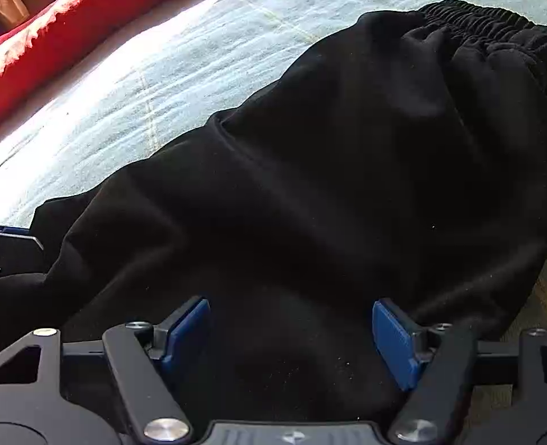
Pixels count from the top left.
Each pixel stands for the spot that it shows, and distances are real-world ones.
The Euclidean distance from pixel (161, 231) to pixel (44, 159) measures two hundred seventy-eight millimetres.
Between pixel (32, 68) and pixel (423, 86), the one lying at greater depth is pixel (32, 68).
Measured from the camera, pixel (260, 150) is two hundred twenty-two millimetres away.
The segment joining pixel (423, 86) and pixel (75, 254) has a length of two hundred three millimetres.
Along the camera's viewing axis, pixel (75, 254) is two hundred twenty-four millimetres out.
Pixel (44, 159) sits four hundred eleven millimetres from the camera.
The camera's distance to pixel (161, 231) comes out to two hundred twenty-one millimetres.
The actual distance between pixel (64, 321) and pixel (32, 68) is close to five hundred ninety-four millimetres.
